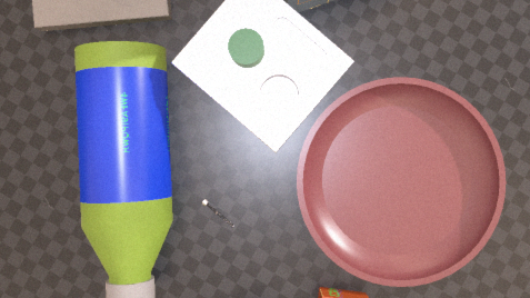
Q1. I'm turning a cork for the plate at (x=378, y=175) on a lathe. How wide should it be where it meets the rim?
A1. 12.9 cm

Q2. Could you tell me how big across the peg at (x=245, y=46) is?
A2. 2.0 cm

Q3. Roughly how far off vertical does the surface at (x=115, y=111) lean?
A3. 84 deg

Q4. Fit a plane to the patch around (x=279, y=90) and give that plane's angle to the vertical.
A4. 90 deg

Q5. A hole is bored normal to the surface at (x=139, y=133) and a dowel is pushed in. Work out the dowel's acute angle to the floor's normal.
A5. 34 deg

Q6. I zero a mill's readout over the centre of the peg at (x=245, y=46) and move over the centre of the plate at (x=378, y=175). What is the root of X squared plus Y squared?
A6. 12.7 cm

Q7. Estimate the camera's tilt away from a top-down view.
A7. 1 deg

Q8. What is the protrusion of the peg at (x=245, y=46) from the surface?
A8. 1.6 cm

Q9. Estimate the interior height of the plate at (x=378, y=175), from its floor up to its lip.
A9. 1.4 cm

